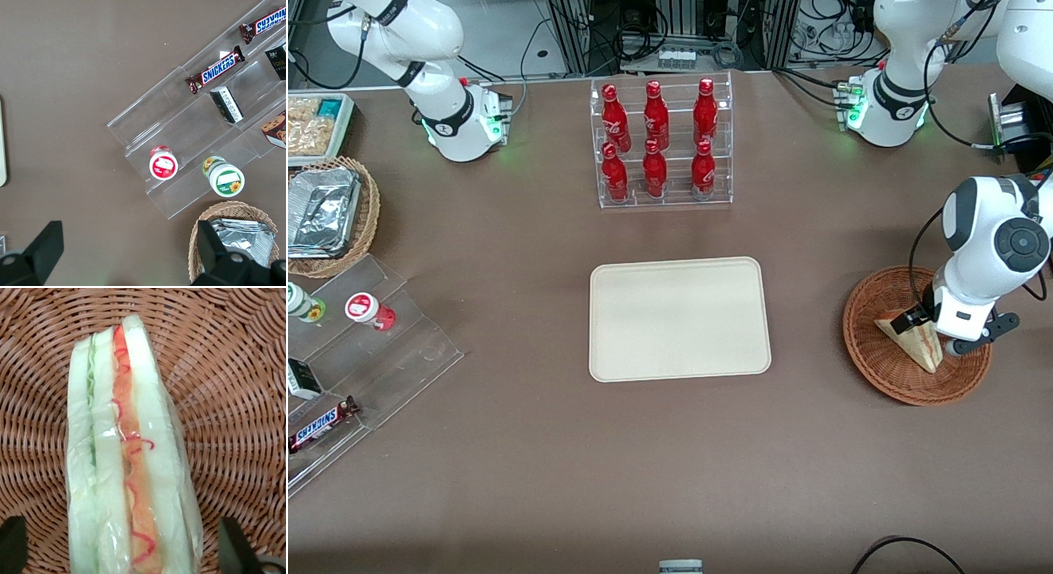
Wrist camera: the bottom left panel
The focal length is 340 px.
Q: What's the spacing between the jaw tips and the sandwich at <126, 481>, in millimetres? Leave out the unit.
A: 35
